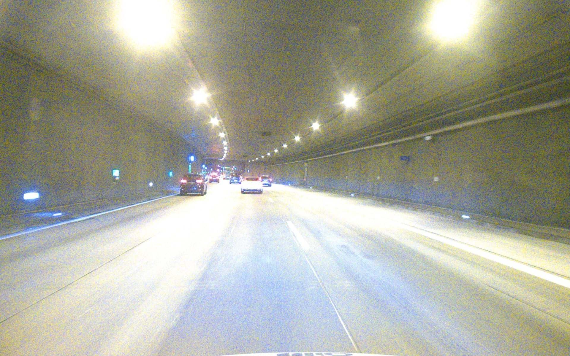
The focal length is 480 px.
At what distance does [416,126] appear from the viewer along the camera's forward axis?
2429 cm

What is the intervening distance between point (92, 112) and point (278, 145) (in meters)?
37.1

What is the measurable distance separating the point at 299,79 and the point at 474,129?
7.23m

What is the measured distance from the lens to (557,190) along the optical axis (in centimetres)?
1368

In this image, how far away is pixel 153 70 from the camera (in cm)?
1797

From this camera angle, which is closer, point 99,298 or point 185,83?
point 99,298

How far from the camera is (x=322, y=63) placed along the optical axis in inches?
610

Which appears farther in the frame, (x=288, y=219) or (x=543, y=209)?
(x=288, y=219)

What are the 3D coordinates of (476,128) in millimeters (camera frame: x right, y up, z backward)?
(7379, 1747, -18969)

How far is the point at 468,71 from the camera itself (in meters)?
15.6

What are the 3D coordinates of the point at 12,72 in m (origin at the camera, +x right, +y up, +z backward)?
(-8.47, 2.98, -14.63)

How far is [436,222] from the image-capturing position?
15837mm

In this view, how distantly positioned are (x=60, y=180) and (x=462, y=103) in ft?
51.9

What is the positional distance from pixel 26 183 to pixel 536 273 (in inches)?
593

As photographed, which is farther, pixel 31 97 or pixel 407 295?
pixel 31 97

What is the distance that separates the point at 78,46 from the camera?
14.9 metres

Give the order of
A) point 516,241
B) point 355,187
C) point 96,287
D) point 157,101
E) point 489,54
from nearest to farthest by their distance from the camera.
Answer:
point 96,287
point 516,241
point 489,54
point 157,101
point 355,187

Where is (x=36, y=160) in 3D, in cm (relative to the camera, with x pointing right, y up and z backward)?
(-871, 48, -1650)

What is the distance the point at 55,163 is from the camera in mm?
18038

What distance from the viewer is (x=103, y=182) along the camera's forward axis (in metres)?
23.9

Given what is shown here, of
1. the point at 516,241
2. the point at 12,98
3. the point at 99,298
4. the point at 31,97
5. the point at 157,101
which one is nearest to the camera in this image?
the point at 99,298

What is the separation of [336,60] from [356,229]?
204 inches

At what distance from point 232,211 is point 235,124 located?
56.4ft
